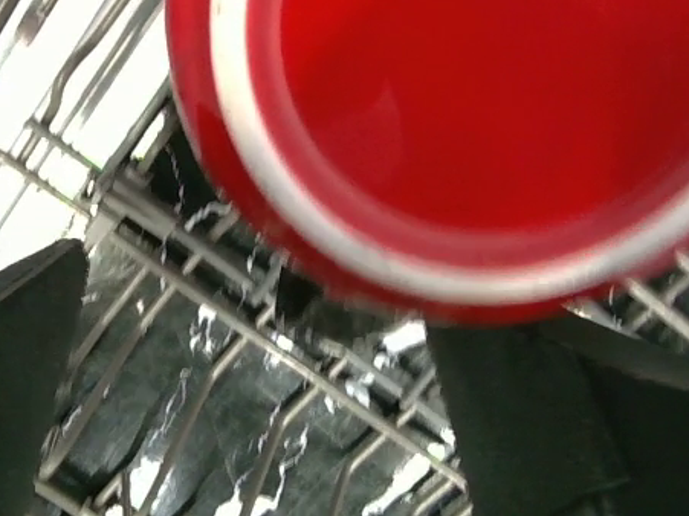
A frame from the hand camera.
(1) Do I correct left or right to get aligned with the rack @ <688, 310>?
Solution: Right.
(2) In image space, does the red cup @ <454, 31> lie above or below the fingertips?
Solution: Above.
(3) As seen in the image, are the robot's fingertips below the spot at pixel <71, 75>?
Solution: Yes.
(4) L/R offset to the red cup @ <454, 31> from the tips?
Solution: Right: 1.0 inches.
